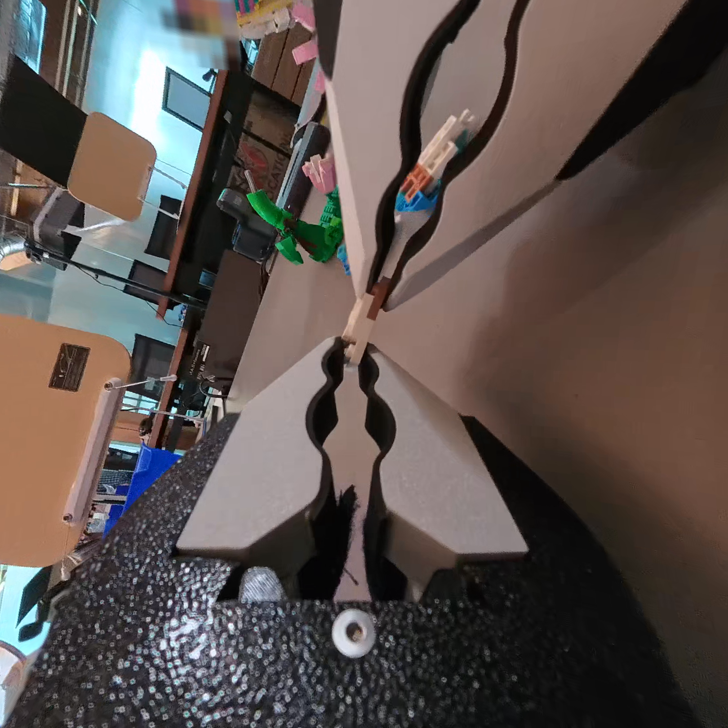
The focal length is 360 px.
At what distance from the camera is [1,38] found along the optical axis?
2.688 meters

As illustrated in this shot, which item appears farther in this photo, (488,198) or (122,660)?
(488,198)

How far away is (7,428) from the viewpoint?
0.496 meters

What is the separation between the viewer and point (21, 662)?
60.4cm

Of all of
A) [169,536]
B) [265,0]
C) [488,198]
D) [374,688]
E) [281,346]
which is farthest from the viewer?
[281,346]

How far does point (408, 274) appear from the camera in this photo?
0.115 meters

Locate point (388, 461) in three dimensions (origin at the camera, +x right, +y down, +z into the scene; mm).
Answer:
(5, 22, 81)

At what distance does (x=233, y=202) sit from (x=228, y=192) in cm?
2.9

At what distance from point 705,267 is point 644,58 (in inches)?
1.84

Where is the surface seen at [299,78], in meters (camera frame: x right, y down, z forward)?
(-0.597, -2.588, 3.409)

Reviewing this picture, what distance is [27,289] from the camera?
3367 millimetres

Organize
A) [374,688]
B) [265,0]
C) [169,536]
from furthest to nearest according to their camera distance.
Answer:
[265,0] > [169,536] > [374,688]

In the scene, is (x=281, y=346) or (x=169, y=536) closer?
(x=169, y=536)

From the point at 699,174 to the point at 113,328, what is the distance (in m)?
4.428

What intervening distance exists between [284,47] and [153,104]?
1.241 m

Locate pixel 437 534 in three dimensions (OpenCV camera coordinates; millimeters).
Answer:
(13, 31, 65)

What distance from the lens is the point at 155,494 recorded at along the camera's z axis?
0.232 feet

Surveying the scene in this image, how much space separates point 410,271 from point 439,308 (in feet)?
0.201

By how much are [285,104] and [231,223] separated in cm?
98.8

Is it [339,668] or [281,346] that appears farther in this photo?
[281,346]

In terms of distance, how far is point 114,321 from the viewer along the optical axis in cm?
362.1

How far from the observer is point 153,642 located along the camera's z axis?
0.046 metres

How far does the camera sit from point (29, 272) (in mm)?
3398
